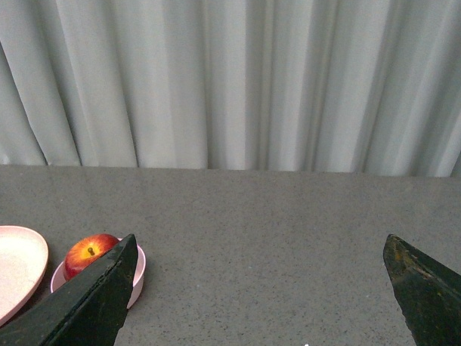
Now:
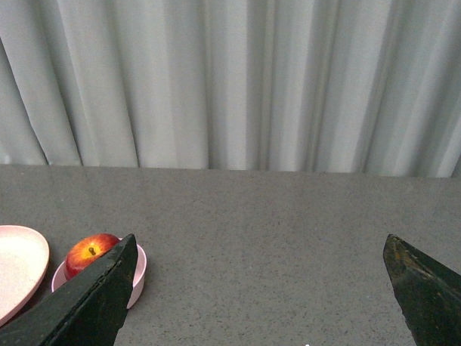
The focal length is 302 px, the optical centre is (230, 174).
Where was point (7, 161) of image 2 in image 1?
[5, 161]
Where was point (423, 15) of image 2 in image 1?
[422, 14]
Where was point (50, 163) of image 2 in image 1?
[49, 163]
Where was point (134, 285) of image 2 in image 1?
[134, 286]
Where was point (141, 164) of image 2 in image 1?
[140, 164]
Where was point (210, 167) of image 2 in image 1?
[209, 167]
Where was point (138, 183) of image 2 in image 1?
[137, 183]
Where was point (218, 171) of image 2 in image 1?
[218, 171]
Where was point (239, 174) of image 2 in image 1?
[239, 173]
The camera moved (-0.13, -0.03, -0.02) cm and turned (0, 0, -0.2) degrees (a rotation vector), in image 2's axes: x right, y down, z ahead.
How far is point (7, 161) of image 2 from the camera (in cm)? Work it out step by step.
Match in image 1: (5, 161)
Lens distortion: small
Without the rotation = (5, 161) rotated by (0, 0, 0.2) degrees = (5, 160)
Disparity in x = 5 - 7 = -2 px, too small to triangulate
Depth ~ 75.7 cm
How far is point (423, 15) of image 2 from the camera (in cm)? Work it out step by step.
Match in image 1: (422, 14)
Lens distortion: small
Without the rotation = (422, 14) rotated by (0, 0, 0.2) degrees = (423, 15)
Disparity in x = 423 - 423 = 0 px, too small to triangulate
Depth ~ 56.9 cm
